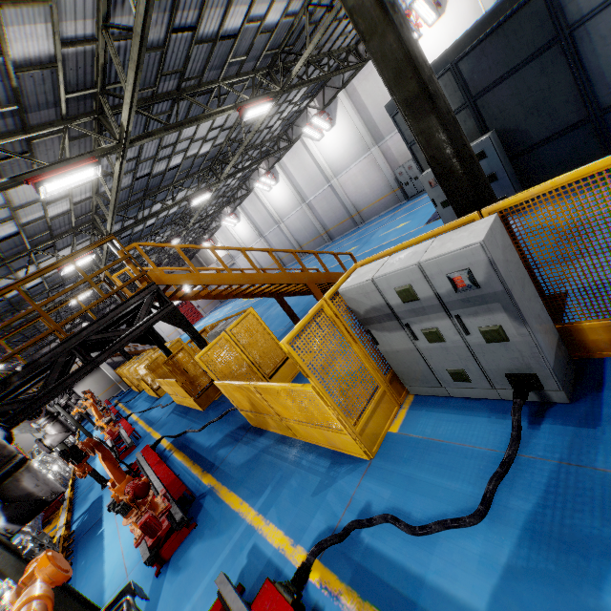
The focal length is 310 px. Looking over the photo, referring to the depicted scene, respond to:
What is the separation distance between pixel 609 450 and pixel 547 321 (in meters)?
1.33

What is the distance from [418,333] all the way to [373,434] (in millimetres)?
1709

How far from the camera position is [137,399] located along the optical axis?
2155 cm

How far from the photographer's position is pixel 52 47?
253 inches

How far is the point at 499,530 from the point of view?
2.86 metres

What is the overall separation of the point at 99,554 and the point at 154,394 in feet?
39.5

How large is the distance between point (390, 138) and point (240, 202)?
17.4 meters

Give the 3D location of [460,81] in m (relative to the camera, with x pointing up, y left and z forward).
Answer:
(5.84, -4.04, 7.96)

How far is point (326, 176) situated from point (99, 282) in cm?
1843

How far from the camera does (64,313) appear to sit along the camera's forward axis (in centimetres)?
2870

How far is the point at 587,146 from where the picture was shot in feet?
24.1

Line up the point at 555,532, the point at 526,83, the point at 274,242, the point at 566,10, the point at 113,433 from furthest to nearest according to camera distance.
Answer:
the point at 274,242 > the point at 113,433 > the point at 526,83 > the point at 566,10 > the point at 555,532

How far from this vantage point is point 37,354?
35.7 meters

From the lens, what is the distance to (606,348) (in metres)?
3.55

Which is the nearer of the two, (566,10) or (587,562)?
(587,562)

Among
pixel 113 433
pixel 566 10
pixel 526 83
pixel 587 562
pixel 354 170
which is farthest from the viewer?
pixel 354 170

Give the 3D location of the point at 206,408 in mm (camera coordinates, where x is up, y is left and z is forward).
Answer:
(-3666, 3530, 10914)

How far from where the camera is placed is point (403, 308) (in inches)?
157

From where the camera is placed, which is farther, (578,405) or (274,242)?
(274,242)

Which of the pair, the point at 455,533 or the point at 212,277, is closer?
the point at 455,533

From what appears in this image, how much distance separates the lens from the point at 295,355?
402cm

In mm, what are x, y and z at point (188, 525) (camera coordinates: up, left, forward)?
(-4128, 2194, 5730)

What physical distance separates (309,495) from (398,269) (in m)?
3.60
